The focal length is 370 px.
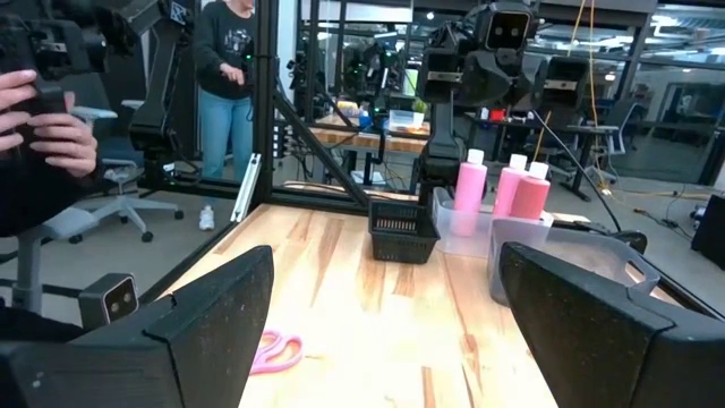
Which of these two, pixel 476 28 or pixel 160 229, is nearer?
pixel 476 28

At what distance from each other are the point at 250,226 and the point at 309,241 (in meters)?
0.12

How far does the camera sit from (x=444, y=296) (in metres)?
0.52

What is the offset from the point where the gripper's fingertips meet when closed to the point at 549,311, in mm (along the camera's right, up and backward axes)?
(35, -7, 20)

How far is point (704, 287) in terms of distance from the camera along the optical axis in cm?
240.1

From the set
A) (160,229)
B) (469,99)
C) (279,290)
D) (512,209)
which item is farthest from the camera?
(160,229)

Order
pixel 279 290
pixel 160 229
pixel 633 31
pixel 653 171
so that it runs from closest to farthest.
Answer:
pixel 279 290, pixel 160 229, pixel 633 31, pixel 653 171

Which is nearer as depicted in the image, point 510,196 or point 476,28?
point 476,28

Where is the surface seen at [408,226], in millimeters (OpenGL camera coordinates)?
(90, -42, -721)

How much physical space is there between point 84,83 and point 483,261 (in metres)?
2.58

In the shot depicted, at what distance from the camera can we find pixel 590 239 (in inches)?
22.76

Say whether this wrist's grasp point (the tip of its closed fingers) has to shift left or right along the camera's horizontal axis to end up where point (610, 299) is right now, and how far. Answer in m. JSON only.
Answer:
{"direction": "right", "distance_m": 0.039}

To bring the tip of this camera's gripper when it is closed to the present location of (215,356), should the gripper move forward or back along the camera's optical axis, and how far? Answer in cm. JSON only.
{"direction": "back", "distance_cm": 3.5}

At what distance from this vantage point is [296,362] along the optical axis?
1.226 feet

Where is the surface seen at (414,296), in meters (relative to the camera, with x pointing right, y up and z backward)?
(0.072, -0.127, -0.511)

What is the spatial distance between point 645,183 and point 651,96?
98.6cm

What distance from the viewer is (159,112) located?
759 millimetres

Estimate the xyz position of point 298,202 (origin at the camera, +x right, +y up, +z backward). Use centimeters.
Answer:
(-13.7, 0.5, -79.6)

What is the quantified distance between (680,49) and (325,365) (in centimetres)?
523.7

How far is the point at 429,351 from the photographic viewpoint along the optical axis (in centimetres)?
40.8

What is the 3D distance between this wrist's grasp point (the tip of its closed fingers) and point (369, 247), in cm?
53.9

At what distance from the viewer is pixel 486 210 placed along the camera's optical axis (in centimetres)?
73.2

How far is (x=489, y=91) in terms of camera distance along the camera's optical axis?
0.40 meters

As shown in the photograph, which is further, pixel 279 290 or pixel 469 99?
pixel 279 290

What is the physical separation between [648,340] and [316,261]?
1.750 ft

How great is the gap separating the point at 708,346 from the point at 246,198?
2.374ft

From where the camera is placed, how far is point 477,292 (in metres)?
0.53
